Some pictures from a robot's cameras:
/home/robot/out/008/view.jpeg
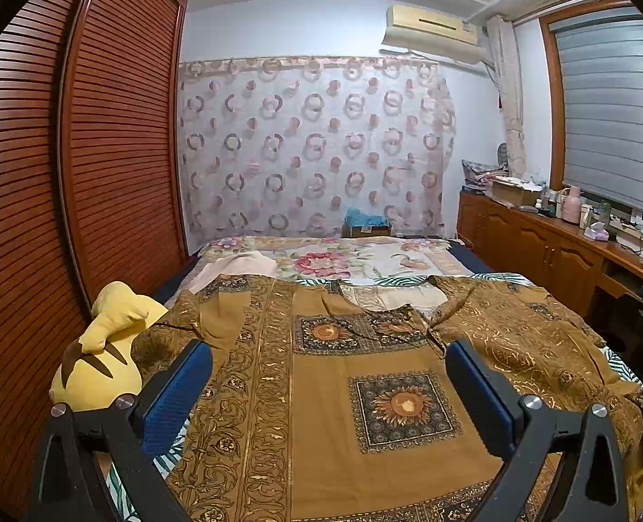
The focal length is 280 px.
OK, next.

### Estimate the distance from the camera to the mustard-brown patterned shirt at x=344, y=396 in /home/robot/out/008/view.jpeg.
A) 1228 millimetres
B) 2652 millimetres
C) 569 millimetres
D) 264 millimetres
D) 264 millimetres

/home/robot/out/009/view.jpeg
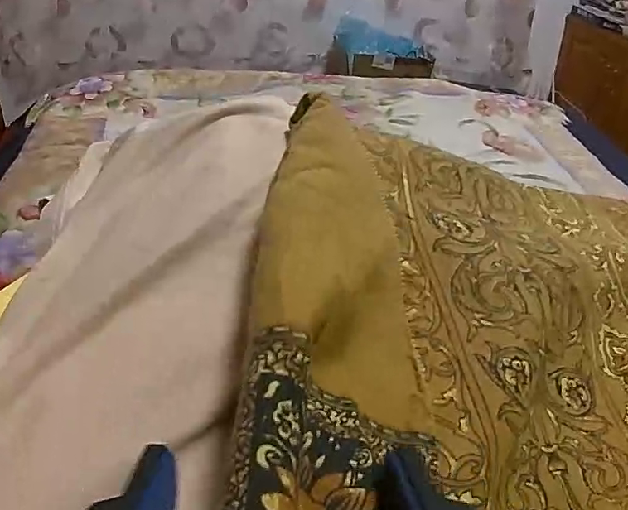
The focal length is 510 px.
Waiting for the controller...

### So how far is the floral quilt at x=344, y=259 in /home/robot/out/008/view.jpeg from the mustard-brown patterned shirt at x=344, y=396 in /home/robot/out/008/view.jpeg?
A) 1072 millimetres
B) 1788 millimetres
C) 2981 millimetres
A) 1072 millimetres

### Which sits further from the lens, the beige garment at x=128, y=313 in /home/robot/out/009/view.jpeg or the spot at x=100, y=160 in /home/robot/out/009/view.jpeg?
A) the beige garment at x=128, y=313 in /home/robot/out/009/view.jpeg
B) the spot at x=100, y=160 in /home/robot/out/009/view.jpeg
B) the spot at x=100, y=160 in /home/robot/out/009/view.jpeg

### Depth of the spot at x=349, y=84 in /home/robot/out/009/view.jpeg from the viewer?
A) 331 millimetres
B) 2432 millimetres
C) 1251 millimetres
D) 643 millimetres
C) 1251 millimetres

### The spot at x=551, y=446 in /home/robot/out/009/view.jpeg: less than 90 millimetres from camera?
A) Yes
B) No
B) No

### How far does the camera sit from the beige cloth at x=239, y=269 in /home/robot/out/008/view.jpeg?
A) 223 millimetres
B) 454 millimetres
B) 454 millimetres

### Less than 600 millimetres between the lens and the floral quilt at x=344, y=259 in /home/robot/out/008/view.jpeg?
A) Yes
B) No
B) No

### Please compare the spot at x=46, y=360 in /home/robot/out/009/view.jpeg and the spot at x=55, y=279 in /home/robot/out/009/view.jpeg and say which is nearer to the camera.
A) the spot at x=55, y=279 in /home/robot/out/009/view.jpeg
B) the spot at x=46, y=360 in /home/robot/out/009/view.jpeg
B) the spot at x=46, y=360 in /home/robot/out/009/view.jpeg

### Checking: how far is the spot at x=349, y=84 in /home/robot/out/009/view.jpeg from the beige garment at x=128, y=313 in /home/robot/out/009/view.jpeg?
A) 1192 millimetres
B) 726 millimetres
A) 1192 millimetres

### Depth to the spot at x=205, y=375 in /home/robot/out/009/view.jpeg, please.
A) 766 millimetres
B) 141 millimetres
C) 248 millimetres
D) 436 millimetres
B) 141 millimetres

